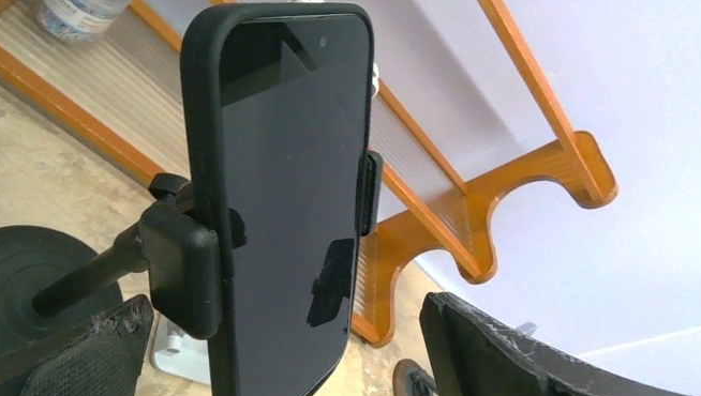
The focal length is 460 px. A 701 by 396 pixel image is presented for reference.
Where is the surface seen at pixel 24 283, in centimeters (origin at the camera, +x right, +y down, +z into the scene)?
(-19.4, 5.0, 25.7)

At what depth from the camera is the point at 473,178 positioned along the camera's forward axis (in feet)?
1.97

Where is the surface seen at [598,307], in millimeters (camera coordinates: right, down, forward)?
(462, 206, 876)

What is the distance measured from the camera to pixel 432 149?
1.811 feet

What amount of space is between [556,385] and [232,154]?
3.34 inches

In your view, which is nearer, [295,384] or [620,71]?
[295,384]

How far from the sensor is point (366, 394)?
0.51 meters

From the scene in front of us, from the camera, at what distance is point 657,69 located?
20.99 inches

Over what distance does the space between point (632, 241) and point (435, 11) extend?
0.50 meters

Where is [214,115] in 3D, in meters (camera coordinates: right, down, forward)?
(-0.031, -0.019, 0.106)

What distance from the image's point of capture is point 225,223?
0.12 m

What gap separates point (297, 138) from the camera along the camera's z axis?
13.5cm

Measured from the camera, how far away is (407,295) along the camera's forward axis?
2.286 ft

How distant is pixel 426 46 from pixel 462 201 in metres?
0.19

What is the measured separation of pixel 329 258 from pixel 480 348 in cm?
7.4

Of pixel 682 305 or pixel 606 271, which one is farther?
pixel 682 305

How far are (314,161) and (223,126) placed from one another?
1.65 inches

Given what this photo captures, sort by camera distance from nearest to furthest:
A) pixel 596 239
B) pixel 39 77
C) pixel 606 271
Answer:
pixel 39 77, pixel 596 239, pixel 606 271

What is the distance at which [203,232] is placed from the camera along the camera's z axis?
0.11 meters

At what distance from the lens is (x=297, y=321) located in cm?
16.2

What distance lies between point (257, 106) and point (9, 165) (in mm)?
276

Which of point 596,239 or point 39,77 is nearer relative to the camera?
point 39,77

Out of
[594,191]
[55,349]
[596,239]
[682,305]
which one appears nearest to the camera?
[55,349]
